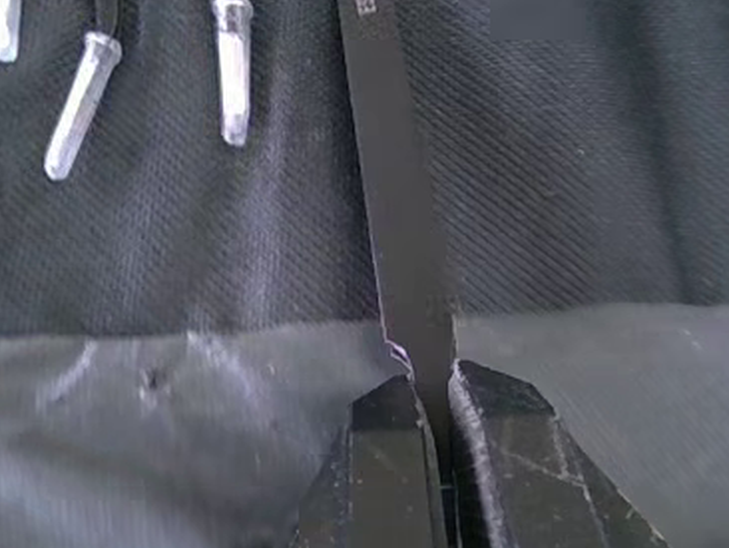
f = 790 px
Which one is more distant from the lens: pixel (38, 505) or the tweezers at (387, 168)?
The tweezers at (387, 168) is further.

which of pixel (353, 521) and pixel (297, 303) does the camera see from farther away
Pixel (297, 303) is deeper.

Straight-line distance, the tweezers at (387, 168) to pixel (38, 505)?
About 65 mm, straight-line.

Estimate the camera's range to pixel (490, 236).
Roughly 121 mm from the viewpoint.

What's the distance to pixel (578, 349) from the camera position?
Roughly 117 mm from the viewpoint.

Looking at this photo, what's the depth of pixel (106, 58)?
That's 123 mm.

